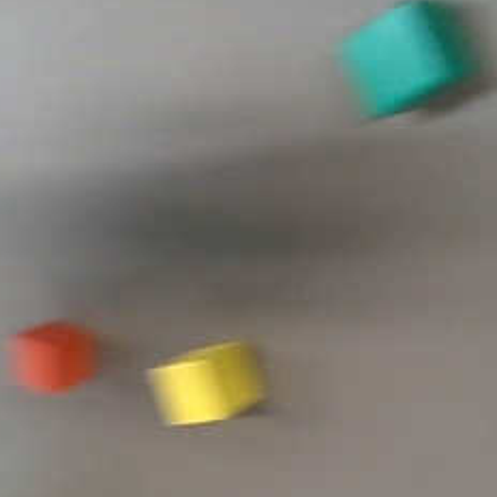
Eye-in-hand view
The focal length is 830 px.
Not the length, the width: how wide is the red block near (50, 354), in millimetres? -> 78 millimeters
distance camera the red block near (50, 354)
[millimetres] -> 761 millimeters
